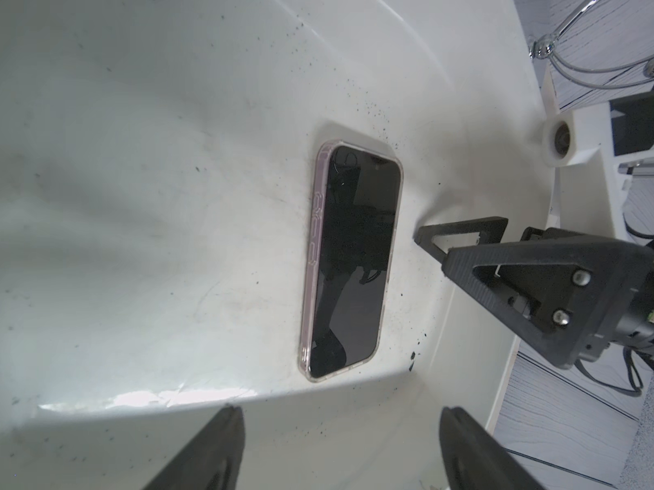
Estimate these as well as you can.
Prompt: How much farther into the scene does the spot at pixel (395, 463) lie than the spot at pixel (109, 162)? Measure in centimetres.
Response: 10.8 cm

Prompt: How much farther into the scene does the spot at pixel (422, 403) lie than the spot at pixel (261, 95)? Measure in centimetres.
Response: 13.9 cm

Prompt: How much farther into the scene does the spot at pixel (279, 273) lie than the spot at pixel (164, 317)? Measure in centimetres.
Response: 3.8 cm

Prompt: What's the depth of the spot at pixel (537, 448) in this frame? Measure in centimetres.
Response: 58.1 cm

